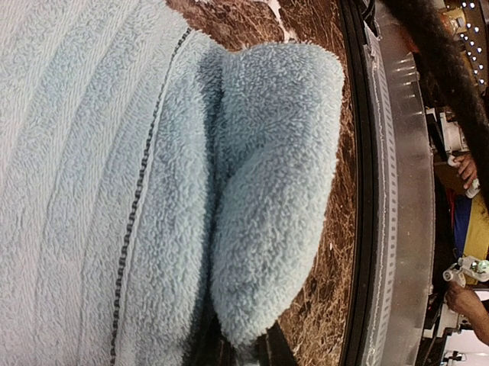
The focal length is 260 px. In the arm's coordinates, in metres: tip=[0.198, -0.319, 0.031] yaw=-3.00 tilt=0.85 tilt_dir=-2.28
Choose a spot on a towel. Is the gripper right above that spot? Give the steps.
Towel: pixel (169, 160)
Going straight down, the gripper lands at: (223, 312)
Gap right in the picture ≈ -0.028 m
Gap up in the picture ≈ 0.061 m
Picture right, in the arm's axes = (cos(yaw), sin(yaw)) = (cos(-3.00), sin(-3.00)) = (-0.990, -0.141)
Picture up, in the arm's axes = (-sin(yaw), cos(yaw)) = (0.141, -0.990)
Move = gap right * picture right + gap up * picture up = -0.028 * (-0.990, -0.141) + 0.061 * (0.141, -0.990) = (0.036, -0.056) m
Target = tip + move = (0.198, -0.319) + (0.036, -0.056) = (0.234, -0.375) m
Length of the move = sqrt(0.036^2 + (-0.056)^2) = 0.067 m
Lined up (within 0.02 m)? 0.067 >= 0.02, so no
